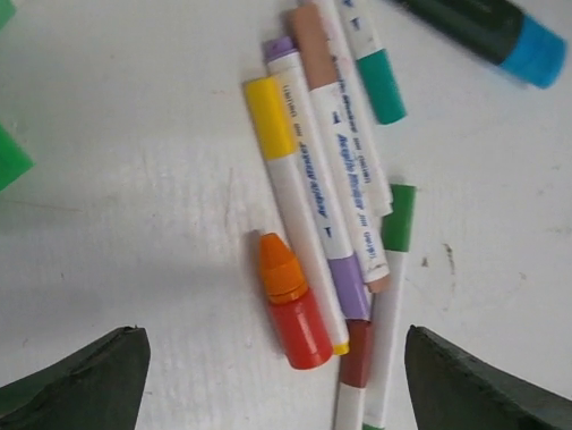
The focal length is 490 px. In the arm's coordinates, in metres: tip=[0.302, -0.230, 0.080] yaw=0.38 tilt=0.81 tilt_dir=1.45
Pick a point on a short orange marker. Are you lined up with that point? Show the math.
Short orange marker: at (295, 311)
Spot straight below the gripper: (214, 299)
Gap right in the picture ≈ 0.030 m
Gap up in the picture ≈ -0.006 m
Picture right, in the arm's axes = (cos(yaw), sin(yaw)) = (cos(0.38), sin(0.38)) = (0.929, 0.371)
Picture up, in the arm's axes = (-sin(yaw), cos(yaw)) = (-0.371, 0.929)
Move = gap right · picture right + gap up · picture up = 0.030 · (0.929, 0.371) + (-0.006) · (-0.371, 0.929) = (0.030, 0.006) m
New position = tip + move = (0.302, -0.230) + (0.030, 0.006) = (0.332, -0.224) m
Distance to move = √(0.030² + 0.006²) = 0.031 m
Lined up (within 0.02 m)? 0.031 ≥ 0.02, so no
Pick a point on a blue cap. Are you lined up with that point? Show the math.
Blue cap: at (538, 56)
Spot straight below the gripper: (214, 299)
Gap right in the picture ≈ 0.154 m
Gap up in the picture ≈ 0.105 m
Picture right, in the arm's axes = (cos(yaw), sin(yaw)) = (cos(0.38), sin(0.38)) = (0.929, 0.371)
Picture up, in the arm's axes = (-sin(yaw), cos(yaw)) = (-0.371, 0.929)
Move = gap right · picture right + gap up · picture up = 0.154 · (0.929, 0.371) + 0.105 · (-0.371, 0.929) = (0.104, 0.155) m
New position = tip + move = (0.302, -0.230) + (0.104, 0.155) = (0.406, -0.075) m
Distance to move = √(0.104² + 0.155²) = 0.187 m
Lined up (within 0.02 m)? 0.187 ≥ 0.02, so no
